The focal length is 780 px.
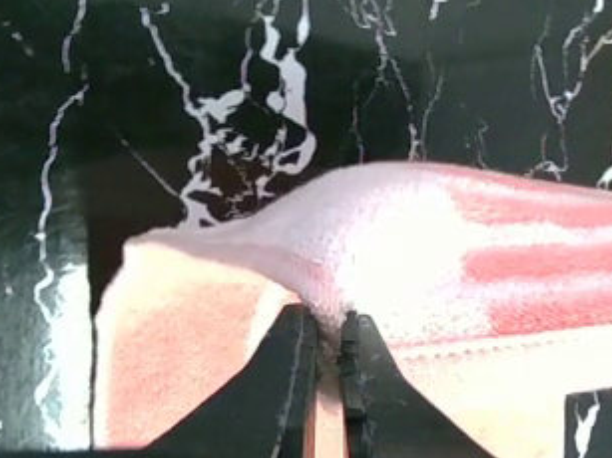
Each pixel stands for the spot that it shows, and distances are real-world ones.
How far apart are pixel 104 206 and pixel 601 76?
26.2 cm

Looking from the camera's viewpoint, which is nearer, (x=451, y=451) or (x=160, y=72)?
(x=451, y=451)

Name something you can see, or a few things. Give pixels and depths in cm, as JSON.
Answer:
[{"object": "pink towel", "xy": [499, 267], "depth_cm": 18.0}]

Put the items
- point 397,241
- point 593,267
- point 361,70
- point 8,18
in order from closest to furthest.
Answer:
1. point 397,241
2. point 593,267
3. point 8,18
4. point 361,70

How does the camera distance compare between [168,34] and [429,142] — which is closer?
[168,34]

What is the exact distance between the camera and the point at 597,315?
0.187 meters

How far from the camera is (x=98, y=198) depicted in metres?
0.300

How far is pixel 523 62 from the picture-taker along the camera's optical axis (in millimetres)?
378

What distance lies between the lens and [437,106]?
1.181ft

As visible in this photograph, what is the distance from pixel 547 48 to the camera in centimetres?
38.3

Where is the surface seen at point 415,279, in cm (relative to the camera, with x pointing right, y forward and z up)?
(2.4, 16.7, -1.1)

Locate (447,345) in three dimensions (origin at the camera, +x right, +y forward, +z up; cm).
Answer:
(3.1, 17.0, -2.6)

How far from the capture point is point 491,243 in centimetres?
18.2

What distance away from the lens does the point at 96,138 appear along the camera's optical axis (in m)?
0.298

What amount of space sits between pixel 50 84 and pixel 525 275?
7.54 inches

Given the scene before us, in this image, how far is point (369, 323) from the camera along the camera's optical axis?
0.422 ft

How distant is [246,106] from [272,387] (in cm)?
23.4

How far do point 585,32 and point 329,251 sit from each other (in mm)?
291
